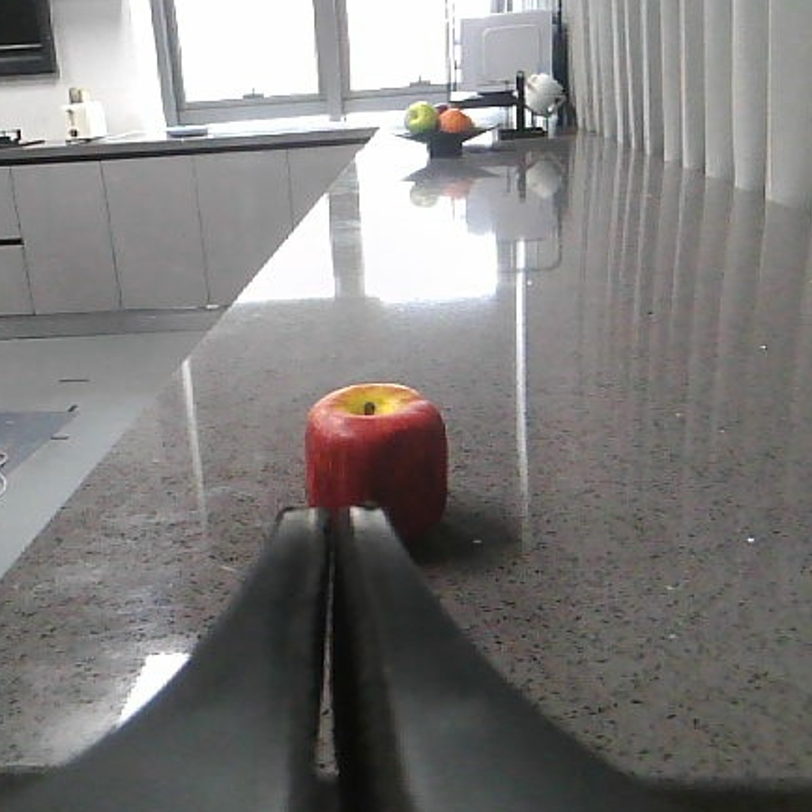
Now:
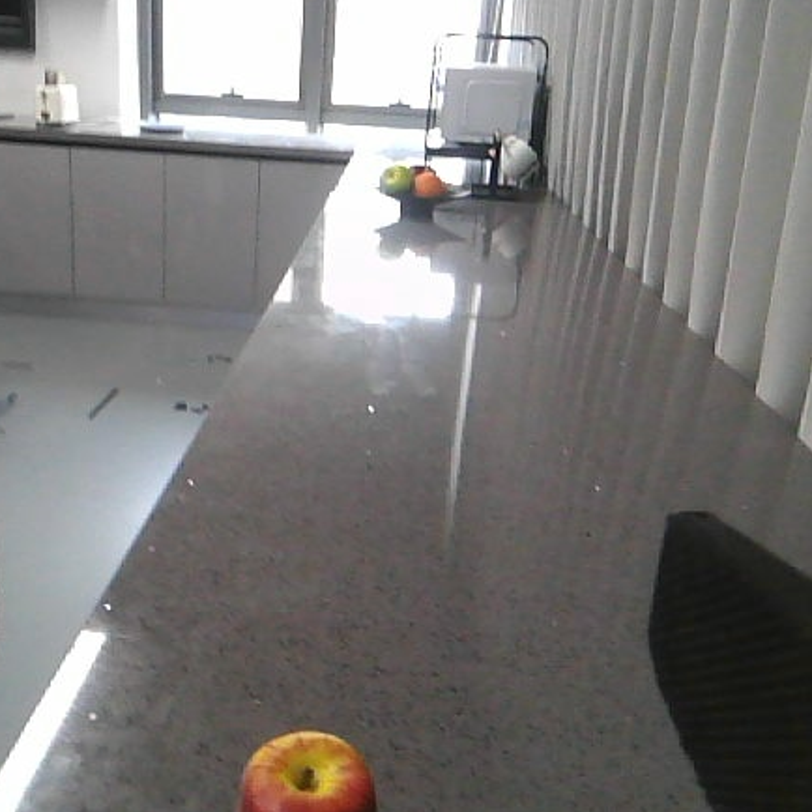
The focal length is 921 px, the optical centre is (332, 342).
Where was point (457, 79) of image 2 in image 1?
[472, 29]
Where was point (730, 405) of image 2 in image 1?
[787, 227]
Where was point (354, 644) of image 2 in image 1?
hidden
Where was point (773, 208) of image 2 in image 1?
[807, 27]
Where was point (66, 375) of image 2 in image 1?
[120, 378]
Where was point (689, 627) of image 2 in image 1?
on the gripper
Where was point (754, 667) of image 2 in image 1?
on the gripper
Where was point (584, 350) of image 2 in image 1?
[629, 212]
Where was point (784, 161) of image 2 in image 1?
out of view
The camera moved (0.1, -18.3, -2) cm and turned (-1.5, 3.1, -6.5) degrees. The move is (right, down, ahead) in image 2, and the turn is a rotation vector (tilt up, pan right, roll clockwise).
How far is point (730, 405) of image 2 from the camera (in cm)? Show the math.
Match in image 1: (787, 227)
Lens distortion: small
With the camera's turn undone = (787, 227) rotated by (1.5, -3.1, 6.5) degrees = (739, 254)
Disparity in y = 254 − 405 = -151 px
Pixels from centre = 254 − 342 = -88 px
Depth = (focal length × move down − pixels from centre × move ahead) / disparity = (921 × (-18.3) − (-88) × (-2)) / (-151) = (-16854.3 − 176) / (-151) = -17030.3 / (-151) = 112.8 cm
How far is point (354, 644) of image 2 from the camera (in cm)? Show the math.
Match in image 1: hidden, so can't triangulate
Depth by eye ≈ 63.4 cm
